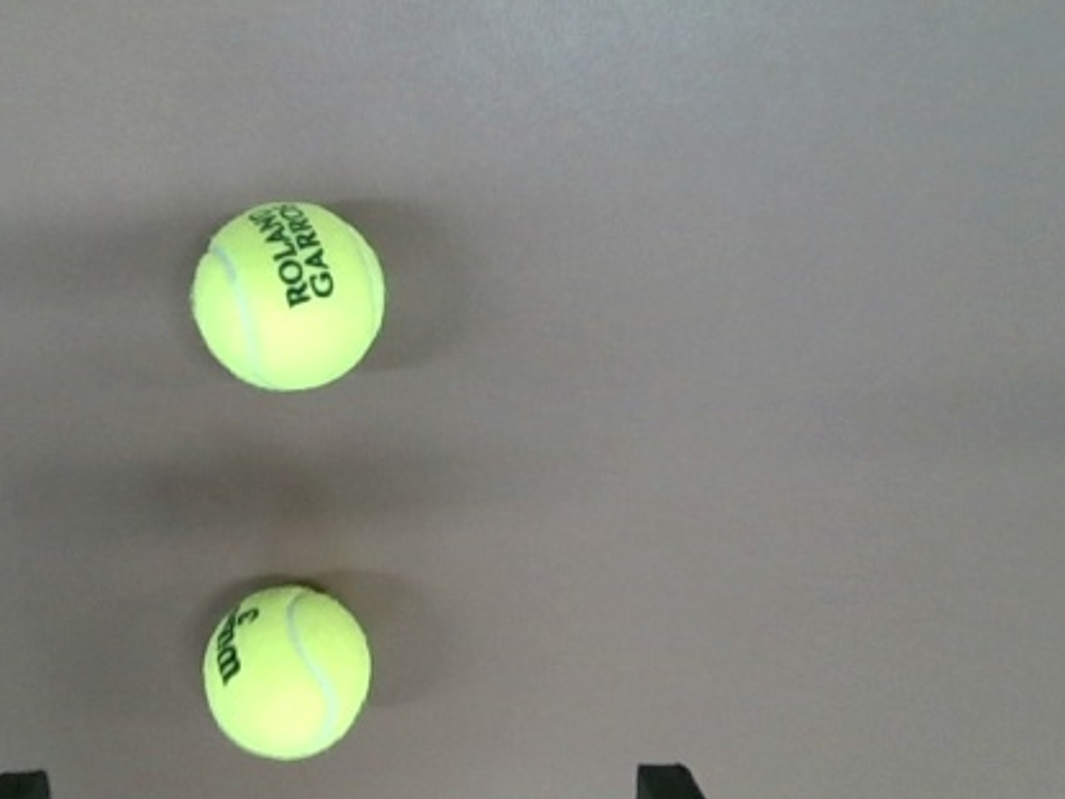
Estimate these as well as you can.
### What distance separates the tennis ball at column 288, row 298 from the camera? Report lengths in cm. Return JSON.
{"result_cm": 33.0}

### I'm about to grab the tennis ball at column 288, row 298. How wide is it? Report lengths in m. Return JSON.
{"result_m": 0.065}

